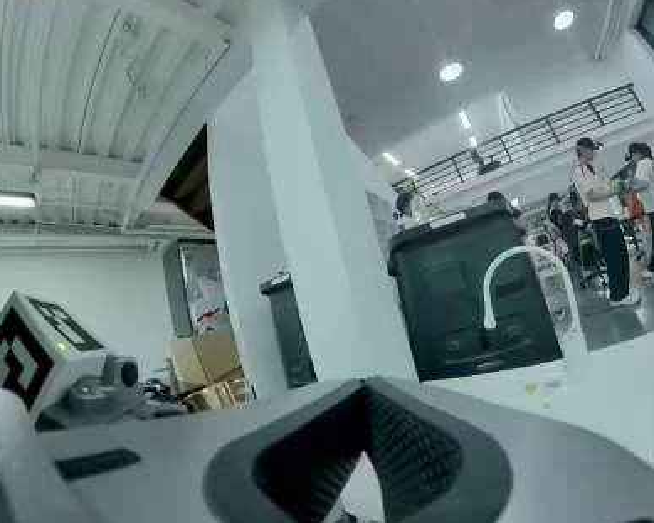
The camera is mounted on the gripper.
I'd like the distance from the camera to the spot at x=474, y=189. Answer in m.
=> 4.43
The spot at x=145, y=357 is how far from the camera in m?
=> 3.09
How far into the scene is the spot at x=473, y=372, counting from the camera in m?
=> 0.80
